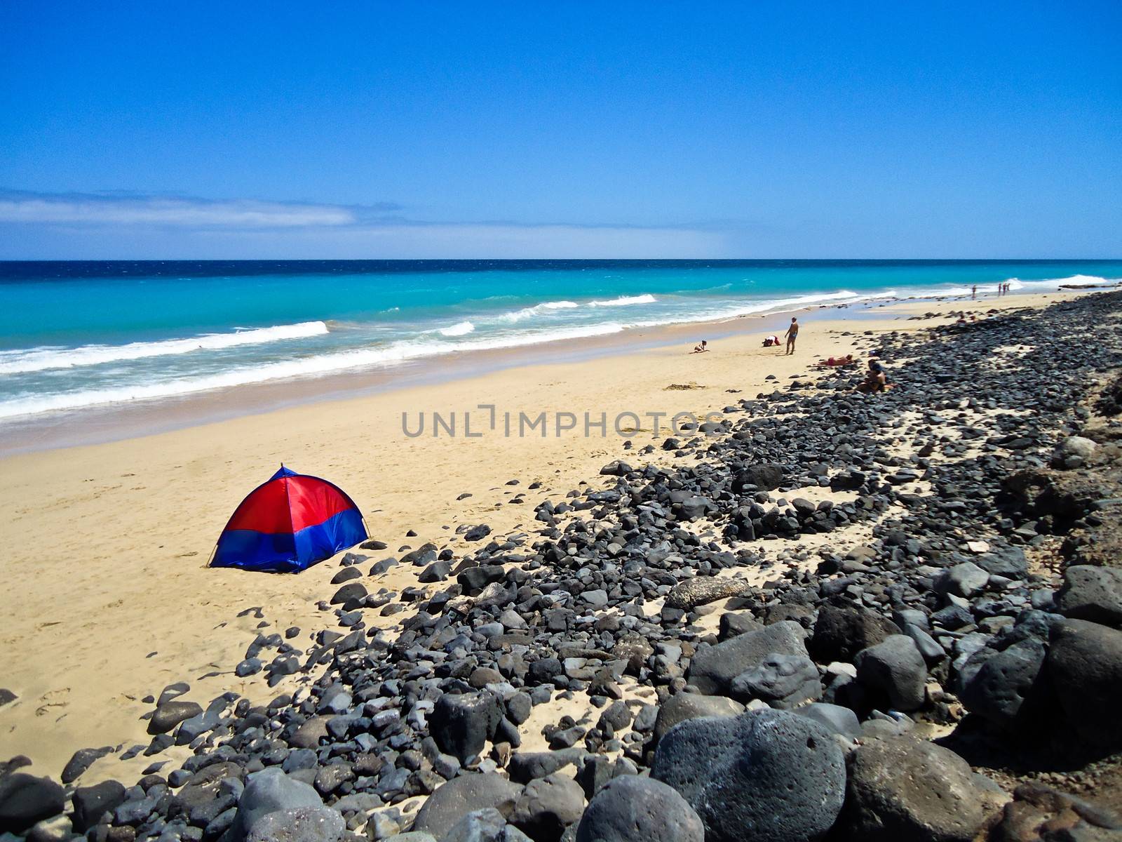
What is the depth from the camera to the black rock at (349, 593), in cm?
730.5
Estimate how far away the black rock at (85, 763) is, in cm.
509.8
